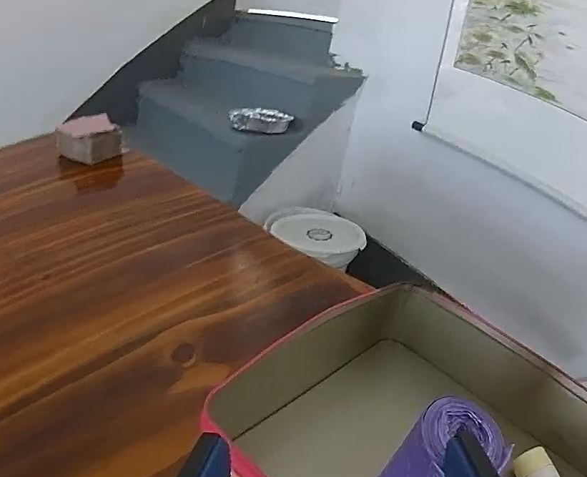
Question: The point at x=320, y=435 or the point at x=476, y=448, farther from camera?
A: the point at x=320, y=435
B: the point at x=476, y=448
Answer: A

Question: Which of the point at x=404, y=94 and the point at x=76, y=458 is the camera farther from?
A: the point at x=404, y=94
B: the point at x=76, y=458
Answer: A

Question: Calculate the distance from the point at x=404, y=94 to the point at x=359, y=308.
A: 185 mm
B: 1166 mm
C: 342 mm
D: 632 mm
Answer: B

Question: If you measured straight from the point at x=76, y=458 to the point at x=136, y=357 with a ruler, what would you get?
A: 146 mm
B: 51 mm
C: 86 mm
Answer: C

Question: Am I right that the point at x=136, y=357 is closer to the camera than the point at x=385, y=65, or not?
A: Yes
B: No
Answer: A

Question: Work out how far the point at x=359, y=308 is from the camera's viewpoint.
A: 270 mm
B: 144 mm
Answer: A

